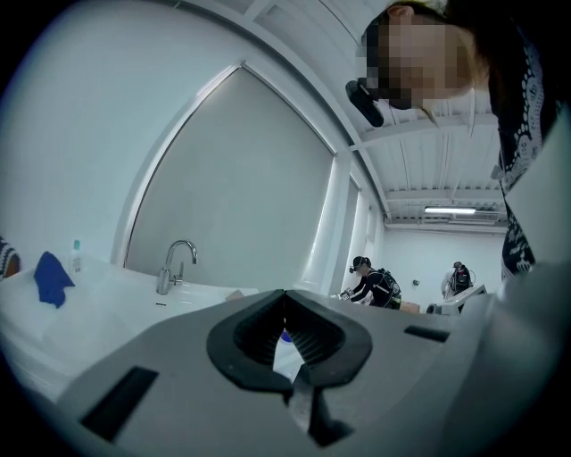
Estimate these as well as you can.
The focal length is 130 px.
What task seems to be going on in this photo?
It looks like someone is using a hand-held gripper at a white washbasin, perhaps to practise or record a cleaning task.
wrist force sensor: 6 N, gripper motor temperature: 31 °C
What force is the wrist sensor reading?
The wrist force sensor reads 6 N.
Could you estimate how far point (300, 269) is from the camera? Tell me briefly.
Approximately 135 cm.
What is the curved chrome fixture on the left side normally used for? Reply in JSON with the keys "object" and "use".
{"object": "faucet", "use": "running water for washing"}
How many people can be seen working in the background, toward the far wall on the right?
Two people can be seen in the background.
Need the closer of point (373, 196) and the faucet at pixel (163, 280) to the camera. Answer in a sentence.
The faucet at pixel (163, 280) is closest.
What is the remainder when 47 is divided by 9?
The remainder is 2, since 9 times 5 is 45.
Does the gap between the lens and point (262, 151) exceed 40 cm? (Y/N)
Y
